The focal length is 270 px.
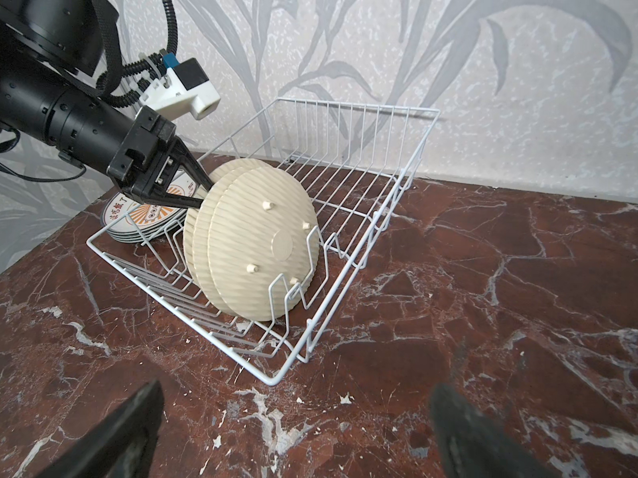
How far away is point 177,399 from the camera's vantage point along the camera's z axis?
30.6cm

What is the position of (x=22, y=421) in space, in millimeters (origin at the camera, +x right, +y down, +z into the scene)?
(-375, 216, 301)

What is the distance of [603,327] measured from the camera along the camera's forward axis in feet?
1.072

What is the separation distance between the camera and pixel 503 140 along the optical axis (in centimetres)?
48.7

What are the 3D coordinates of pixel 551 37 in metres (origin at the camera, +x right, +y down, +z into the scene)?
(0.304, -0.248, 0.390)

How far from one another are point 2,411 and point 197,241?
361 millimetres

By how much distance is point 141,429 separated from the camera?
7.7cm

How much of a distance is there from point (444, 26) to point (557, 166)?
0.928 ft

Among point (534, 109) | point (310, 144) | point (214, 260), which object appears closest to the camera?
point (214, 260)

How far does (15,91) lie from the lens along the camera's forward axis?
189mm

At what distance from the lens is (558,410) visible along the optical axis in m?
0.279

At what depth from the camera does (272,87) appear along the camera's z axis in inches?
22.39

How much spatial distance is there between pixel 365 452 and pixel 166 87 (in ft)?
1.281

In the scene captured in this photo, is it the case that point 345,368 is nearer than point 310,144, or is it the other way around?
point 345,368

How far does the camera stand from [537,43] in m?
0.397

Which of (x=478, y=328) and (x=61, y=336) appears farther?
(x=61, y=336)

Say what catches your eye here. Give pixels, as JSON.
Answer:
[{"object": "white sunburst plates", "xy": [134, 219]}]

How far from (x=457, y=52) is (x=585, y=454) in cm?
47.2
